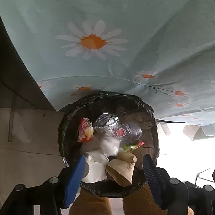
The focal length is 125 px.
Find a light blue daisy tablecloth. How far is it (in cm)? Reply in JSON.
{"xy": [134, 51], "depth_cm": 10.8}
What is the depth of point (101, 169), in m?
0.279
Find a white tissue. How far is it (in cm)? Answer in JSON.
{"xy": [95, 168], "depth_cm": 26.3}
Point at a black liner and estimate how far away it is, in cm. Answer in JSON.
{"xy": [66, 132], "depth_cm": 23.4}
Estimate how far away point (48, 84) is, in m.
0.172
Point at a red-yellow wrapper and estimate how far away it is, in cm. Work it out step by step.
Location: (85, 130)
Edges: (85, 142), (86, 117)
Size in pixels = √((86 - 85)² + (142 - 117)²) = 25 px
Actual size ≈ 6.3 cm
Distance from the camera = focal length × actual size / size in pixels = 125 × 6.3 / 25 = 31.5 cm
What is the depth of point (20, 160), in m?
0.603
